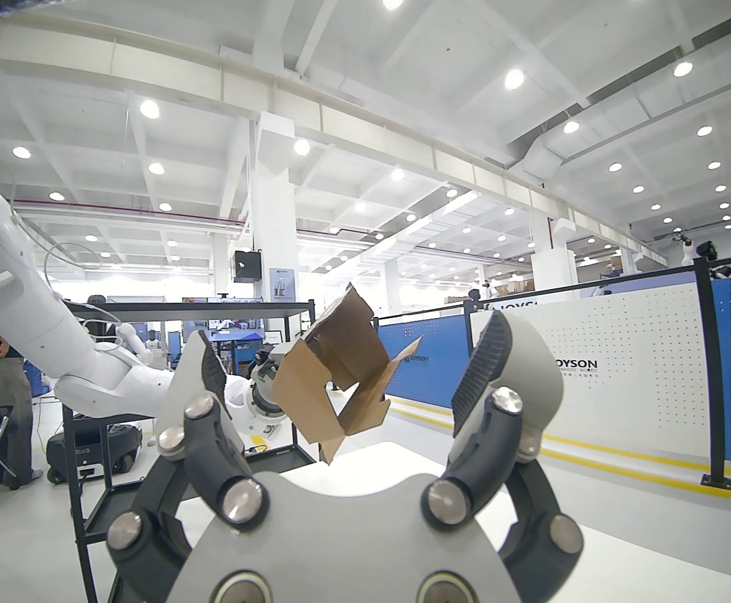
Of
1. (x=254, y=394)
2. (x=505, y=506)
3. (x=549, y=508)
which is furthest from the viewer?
(x=505, y=506)

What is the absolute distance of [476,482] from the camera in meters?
0.06

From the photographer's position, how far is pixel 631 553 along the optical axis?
336 mm

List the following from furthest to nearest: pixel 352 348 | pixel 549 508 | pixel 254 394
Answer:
1. pixel 254 394
2. pixel 352 348
3. pixel 549 508

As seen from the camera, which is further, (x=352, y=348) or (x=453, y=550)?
(x=352, y=348)

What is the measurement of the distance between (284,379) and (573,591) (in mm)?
436

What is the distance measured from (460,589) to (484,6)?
3560 mm

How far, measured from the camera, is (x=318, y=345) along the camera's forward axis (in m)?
0.29

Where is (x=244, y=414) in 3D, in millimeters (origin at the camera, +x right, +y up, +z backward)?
(-159, -163, -402)

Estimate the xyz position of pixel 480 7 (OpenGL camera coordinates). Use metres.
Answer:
(1.099, 2.582, -2.178)

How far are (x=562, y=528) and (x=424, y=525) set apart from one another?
0.04m

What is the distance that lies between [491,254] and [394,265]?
2.32m

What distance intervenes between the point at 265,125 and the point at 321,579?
11.552 ft

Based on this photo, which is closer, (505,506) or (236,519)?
(236,519)

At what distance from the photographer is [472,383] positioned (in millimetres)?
90

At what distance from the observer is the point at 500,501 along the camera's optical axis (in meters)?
0.51

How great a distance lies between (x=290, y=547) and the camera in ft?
0.17

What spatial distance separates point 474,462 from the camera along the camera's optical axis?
6.5 centimetres

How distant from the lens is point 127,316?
32.99 inches

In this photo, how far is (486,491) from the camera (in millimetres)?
61

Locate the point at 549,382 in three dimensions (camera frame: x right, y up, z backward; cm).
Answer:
(5.6, -2.3, -7.8)

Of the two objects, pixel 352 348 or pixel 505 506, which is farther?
pixel 505 506

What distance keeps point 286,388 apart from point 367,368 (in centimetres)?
8.2
